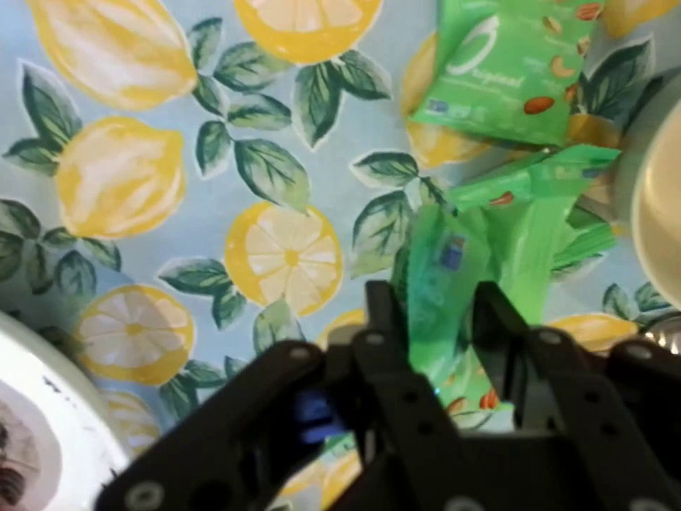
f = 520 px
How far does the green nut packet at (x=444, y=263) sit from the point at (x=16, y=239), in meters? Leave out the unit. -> 0.283
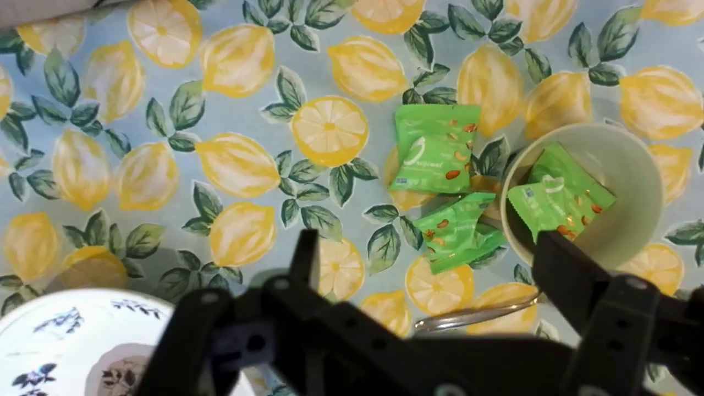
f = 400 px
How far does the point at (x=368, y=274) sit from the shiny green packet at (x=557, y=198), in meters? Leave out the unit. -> 0.212
